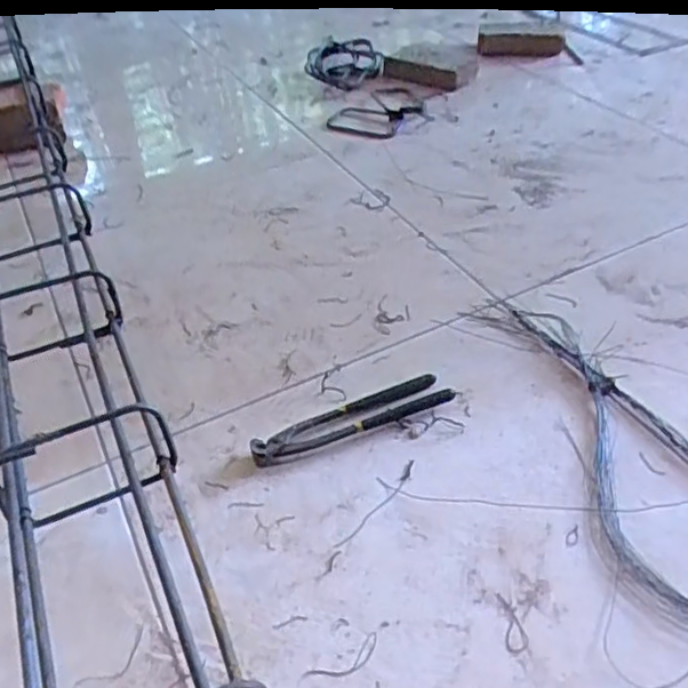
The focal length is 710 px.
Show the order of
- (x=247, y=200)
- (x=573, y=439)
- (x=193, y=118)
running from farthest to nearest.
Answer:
(x=193, y=118) > (x=247, y=200) > (x=573, y=439)

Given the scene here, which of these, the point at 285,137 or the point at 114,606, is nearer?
the point at 114,606

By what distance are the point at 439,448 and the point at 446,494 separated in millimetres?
60

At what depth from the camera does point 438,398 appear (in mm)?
760

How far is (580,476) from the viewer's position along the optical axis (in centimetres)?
69.1

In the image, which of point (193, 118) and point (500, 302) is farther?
point (193, 118)

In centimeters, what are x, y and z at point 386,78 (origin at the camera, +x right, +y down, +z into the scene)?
(6.9, -42.9, 114.5)

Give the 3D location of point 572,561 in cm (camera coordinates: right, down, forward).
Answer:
(20.1, 19.2, 62.6)

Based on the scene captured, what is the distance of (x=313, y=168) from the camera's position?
3.558ft

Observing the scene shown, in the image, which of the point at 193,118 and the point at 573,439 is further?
the point at 193,118

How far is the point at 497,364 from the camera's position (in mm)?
794

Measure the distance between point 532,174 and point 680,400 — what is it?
0.51 m

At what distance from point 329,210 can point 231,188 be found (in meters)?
0.16

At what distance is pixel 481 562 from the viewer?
24.72 inches

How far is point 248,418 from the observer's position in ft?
2.48

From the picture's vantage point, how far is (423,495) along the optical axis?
677 mm

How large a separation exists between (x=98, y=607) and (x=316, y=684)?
204 millimetres

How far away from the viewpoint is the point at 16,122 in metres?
1.06

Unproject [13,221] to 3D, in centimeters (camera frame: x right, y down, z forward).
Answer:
(-45.8, -17.0, 98.1)

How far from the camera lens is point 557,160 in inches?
45.19

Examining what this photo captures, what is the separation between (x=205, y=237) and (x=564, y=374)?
1.612 feet

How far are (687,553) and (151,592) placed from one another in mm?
469

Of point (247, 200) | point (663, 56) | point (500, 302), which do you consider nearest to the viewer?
point (500, 302)
